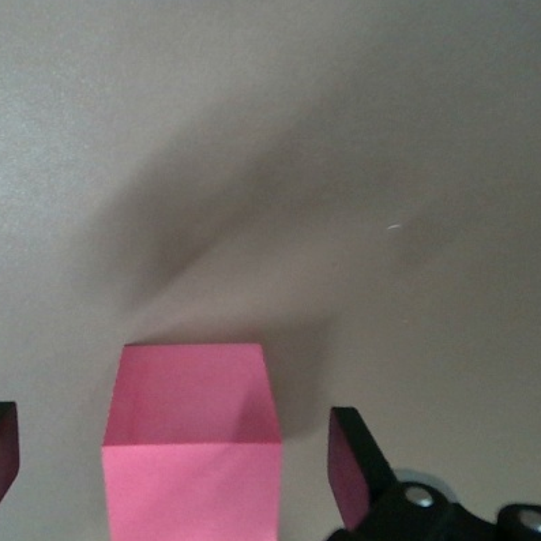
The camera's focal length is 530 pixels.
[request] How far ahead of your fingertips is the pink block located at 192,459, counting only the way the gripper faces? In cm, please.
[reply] Roughly 0.9 centimetres
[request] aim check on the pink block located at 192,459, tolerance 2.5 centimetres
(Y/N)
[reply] Y
